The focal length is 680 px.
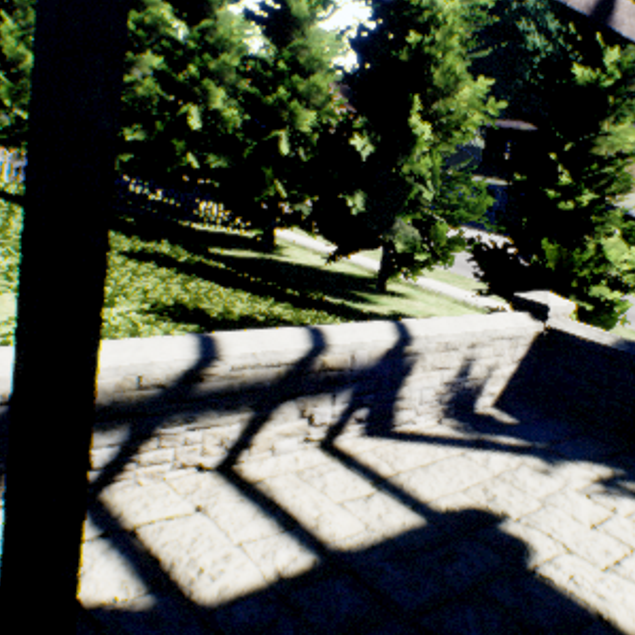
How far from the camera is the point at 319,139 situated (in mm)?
18603

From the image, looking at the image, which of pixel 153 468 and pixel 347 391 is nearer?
pixel 153 468

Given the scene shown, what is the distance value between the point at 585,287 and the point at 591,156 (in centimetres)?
273

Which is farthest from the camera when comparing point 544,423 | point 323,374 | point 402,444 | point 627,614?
point 544,423

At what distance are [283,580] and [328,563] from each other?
267mm

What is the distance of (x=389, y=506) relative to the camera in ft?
13.9

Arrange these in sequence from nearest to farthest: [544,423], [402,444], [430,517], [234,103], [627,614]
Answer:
[627,614] → [430,517] → [402,444] → [544,423] → [234,103]

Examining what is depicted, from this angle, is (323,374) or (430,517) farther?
(323,374)

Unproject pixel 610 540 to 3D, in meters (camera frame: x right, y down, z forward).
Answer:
(1.83, 1.39, 4.03)

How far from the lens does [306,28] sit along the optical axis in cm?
2026

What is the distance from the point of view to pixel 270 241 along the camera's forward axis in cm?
2260

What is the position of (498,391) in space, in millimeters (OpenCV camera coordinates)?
(1694, 685, 6117)

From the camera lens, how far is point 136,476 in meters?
4.19

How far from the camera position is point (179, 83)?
80.3ft

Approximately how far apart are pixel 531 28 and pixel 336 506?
64.6 metres

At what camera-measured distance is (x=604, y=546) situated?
3950 mm

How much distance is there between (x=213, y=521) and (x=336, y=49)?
18.6 meters

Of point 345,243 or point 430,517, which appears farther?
point 345,243

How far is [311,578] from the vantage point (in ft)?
11.5

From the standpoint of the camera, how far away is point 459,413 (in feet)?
19.2

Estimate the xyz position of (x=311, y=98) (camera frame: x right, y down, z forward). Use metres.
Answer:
(-0.05, -6.80, 21.15)

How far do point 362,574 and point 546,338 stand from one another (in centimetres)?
353

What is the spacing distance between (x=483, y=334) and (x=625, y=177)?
9.34m
